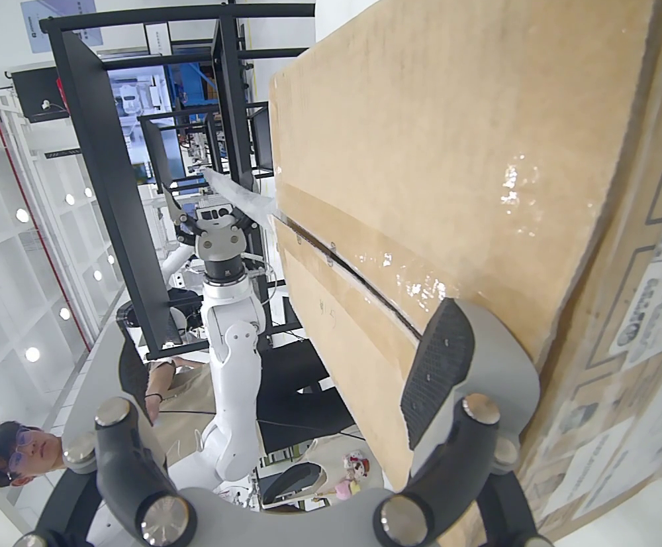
Input: Range to the box near (449, 138)?
Output: About 10.0 centimetres.
Input: Figure out the depth difference between the spot at (248, 170) and the closer spot at (645, 355)
Output: About 64.7 centimetres.
Input: How far does the camera sit from the spot at (506, 459)?
Output: About 7.7 centimetres.
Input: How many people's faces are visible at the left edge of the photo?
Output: One face
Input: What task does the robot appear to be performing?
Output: Opening a cardboard box
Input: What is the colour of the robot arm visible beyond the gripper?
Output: The robot arm is white.
